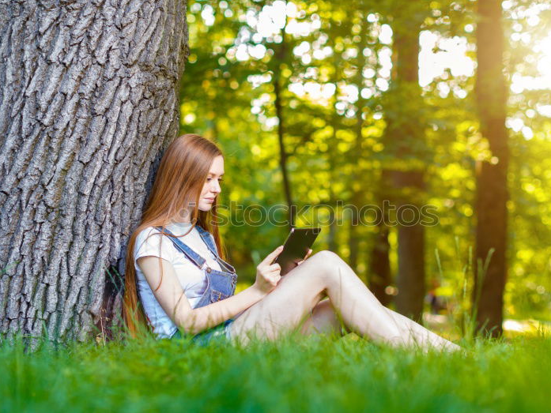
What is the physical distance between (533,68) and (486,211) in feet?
5.88

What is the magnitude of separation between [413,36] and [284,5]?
5.01ft

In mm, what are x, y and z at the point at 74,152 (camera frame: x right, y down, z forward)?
(-1036, -277, 3232)

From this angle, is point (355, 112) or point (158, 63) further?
point (355, 112)

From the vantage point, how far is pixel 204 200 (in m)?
3.79

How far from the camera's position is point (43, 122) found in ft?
10.5

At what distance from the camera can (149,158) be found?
355 cm

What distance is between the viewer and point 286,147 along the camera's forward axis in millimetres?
9261

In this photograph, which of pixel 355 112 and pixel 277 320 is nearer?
pixel 277 320

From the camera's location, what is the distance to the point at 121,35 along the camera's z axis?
11.1 feet

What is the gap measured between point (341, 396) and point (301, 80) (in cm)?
648

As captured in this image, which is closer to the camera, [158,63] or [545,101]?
[158,63]

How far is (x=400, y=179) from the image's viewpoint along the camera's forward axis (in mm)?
9234

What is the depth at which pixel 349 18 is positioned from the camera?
25.7 feet

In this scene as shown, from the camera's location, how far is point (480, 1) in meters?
6.72

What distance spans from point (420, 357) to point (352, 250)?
7879mm

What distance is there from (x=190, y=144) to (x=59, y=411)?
209cm

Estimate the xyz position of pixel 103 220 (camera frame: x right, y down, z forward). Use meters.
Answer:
(-0.92, 0.08, 3.33)

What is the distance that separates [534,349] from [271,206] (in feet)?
26.8

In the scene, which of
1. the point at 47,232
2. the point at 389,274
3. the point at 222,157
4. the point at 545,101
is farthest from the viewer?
the point at 389,274

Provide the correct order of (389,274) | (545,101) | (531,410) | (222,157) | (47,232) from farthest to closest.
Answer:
(389,274)
(545,101)
(222,157)
(47,232)
(531,410)

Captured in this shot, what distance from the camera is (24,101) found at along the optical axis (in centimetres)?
320

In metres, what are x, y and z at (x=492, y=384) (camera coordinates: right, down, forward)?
(0.62, 0.51, 1.72)
